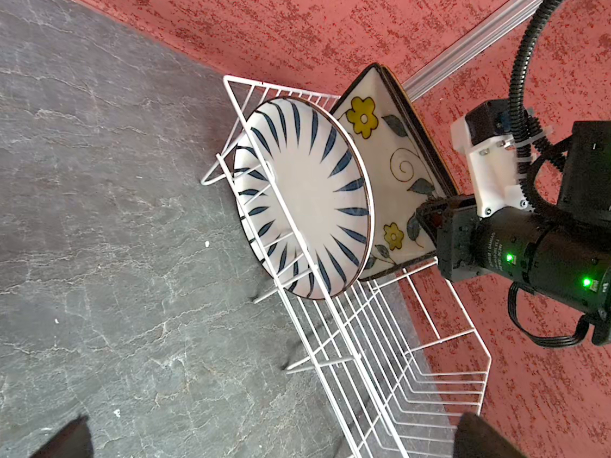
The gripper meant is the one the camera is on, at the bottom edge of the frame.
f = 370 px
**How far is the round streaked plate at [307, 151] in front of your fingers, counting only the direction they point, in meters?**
0.293 meters or so.

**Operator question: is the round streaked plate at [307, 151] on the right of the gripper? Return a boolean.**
True

